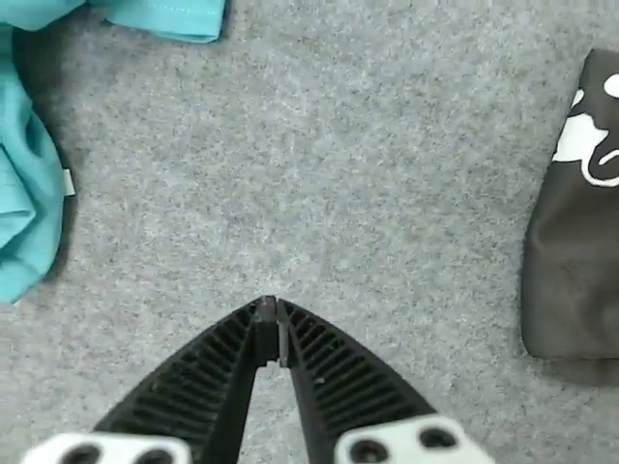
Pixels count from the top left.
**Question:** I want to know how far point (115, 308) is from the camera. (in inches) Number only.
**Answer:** 9.5

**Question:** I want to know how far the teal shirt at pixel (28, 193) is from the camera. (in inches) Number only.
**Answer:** 8.3

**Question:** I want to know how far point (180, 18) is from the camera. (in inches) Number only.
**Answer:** 8.1

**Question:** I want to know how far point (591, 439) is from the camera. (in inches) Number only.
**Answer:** 10.1

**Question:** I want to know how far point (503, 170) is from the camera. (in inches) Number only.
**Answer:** 8.9

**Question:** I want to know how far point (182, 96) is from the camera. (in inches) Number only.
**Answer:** 8.6

